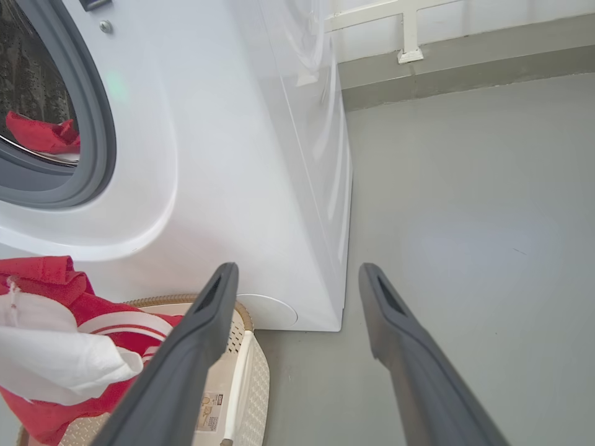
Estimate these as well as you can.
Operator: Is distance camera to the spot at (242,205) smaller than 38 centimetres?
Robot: Yep.
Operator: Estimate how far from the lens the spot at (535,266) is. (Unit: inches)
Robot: About 18.6 inches.
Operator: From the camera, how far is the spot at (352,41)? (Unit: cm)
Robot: About 102.3 centimetres.
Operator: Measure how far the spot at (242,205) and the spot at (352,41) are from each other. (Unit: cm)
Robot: About 97.4 centimetres.
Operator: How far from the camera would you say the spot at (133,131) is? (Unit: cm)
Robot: About 26.7 centimetres.
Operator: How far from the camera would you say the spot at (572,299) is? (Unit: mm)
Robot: About 424 millimetres.
